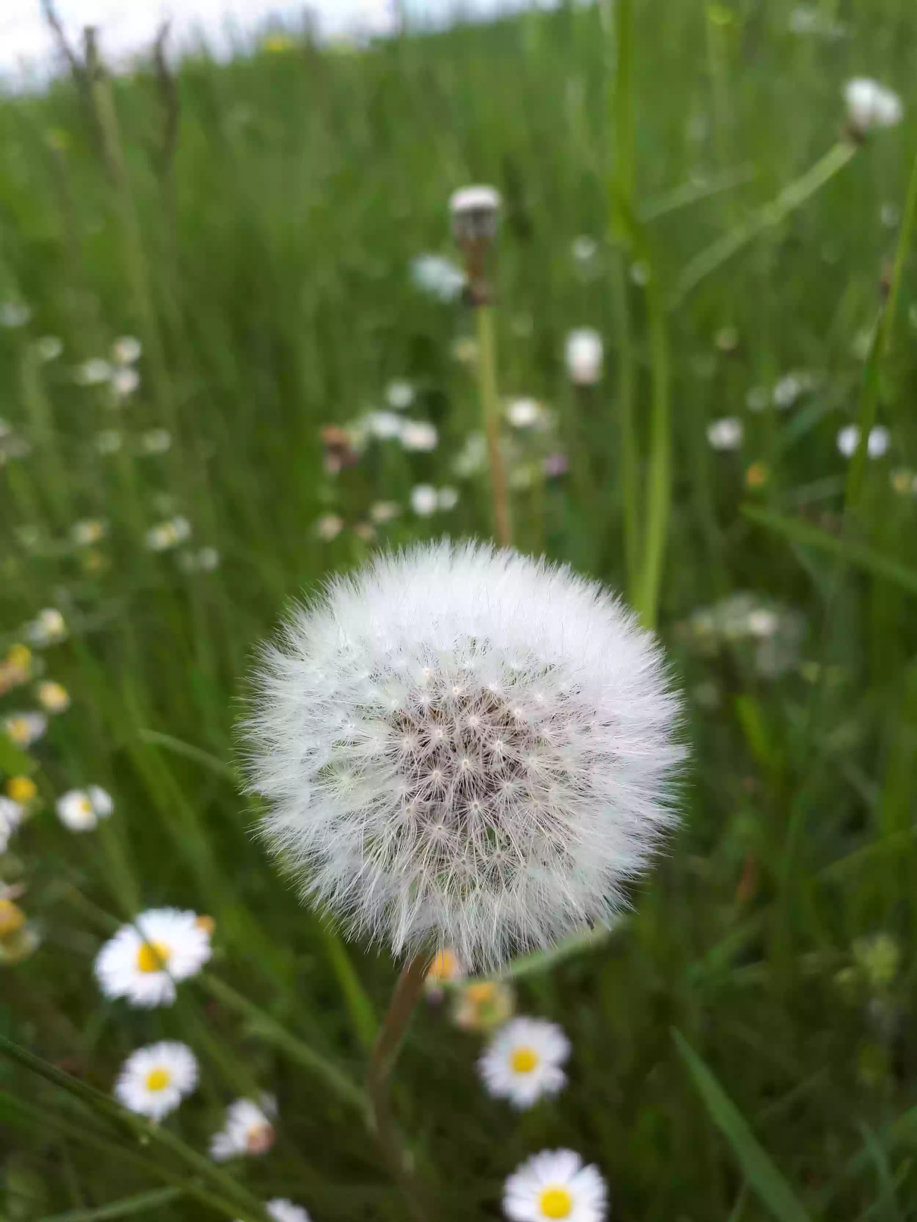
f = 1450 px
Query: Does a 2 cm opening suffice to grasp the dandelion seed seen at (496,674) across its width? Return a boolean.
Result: False
